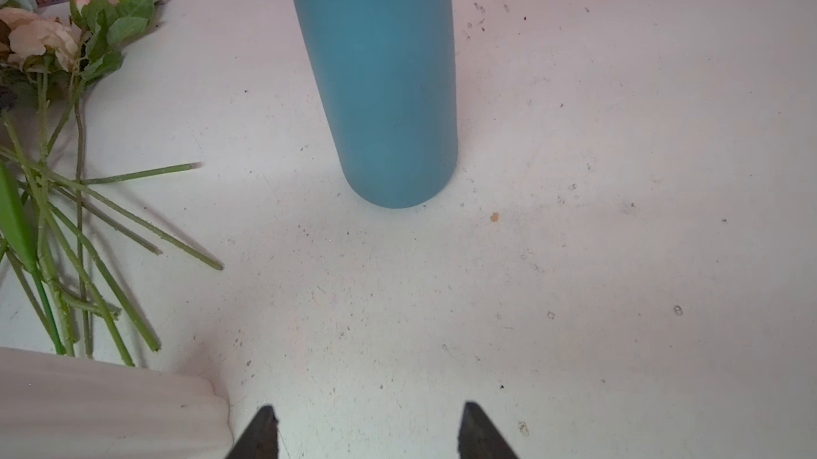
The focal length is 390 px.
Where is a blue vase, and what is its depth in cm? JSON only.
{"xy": [370, 39], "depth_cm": 18.8}
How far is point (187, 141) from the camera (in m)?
0.415
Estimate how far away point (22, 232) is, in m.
0.372
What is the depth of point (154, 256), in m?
0.362
